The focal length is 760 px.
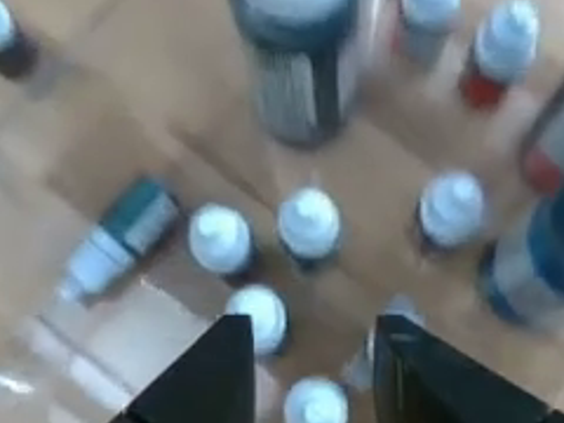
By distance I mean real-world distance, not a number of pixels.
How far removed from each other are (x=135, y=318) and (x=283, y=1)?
5.00 inches

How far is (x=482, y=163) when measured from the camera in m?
0.267

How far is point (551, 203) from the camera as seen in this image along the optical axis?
18.9cm

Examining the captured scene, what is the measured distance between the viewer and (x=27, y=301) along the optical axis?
26.1 cm

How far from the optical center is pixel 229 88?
278 millimetres

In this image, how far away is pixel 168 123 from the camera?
0.276 m

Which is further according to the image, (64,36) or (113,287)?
(64,36)

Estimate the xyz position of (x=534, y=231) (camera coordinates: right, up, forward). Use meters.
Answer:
(0.063, -0.005, 0.195)

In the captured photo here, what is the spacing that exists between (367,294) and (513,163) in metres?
0.069

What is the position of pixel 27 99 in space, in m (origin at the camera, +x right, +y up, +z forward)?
(-0.096, 0.042, 0.281)

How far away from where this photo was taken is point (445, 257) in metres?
0.260

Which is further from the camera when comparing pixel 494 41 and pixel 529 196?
pixel 529 196

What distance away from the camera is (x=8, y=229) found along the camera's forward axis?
0.268 meters

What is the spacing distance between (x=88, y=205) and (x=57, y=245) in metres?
0.018

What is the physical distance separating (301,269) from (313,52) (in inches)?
3.38

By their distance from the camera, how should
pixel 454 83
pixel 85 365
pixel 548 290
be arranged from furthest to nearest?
pixel 454 83 > pixel 85 365 > pixel 548 290

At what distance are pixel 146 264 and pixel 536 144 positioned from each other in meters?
0.136

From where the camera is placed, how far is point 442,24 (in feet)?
0.813

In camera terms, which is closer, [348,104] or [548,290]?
[548,290]

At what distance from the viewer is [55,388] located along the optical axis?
254 millimetres

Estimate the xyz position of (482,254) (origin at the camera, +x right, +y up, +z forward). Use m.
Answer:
(0.067, -0.015, 0.259)

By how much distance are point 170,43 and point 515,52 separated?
12.4cm

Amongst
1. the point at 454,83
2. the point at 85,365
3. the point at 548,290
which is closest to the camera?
the point at 548,290
